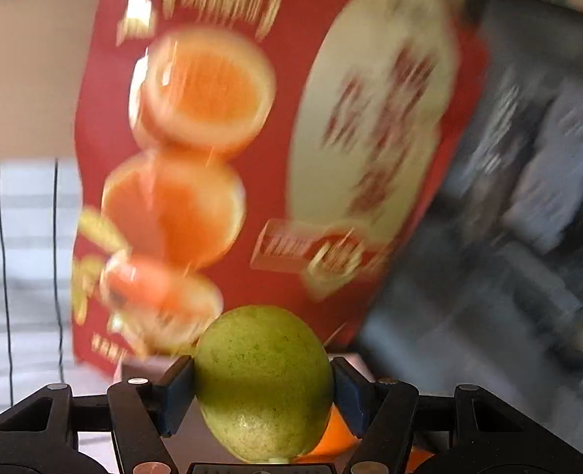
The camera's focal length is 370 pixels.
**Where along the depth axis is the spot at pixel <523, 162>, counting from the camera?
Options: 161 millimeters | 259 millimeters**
259 millimeters

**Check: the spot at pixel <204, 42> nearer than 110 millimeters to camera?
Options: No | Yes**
No

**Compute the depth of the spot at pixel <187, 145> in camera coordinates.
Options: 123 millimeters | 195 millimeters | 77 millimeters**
195 millimeters

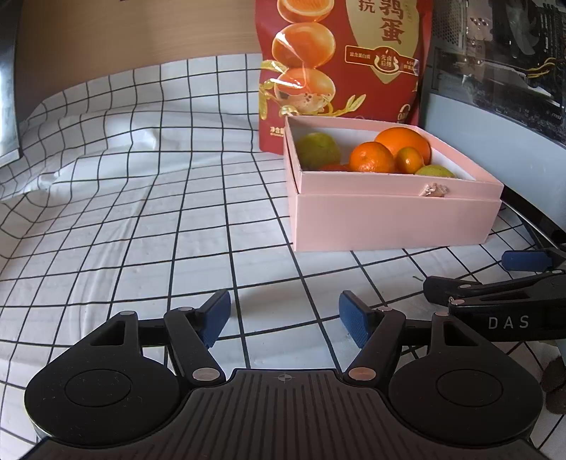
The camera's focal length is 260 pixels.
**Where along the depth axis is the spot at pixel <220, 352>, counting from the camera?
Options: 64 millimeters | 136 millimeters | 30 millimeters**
136 millimeters

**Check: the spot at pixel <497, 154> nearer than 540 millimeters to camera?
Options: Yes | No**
Yes

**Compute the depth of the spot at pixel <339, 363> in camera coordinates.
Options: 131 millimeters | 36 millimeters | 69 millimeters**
131 millimeters

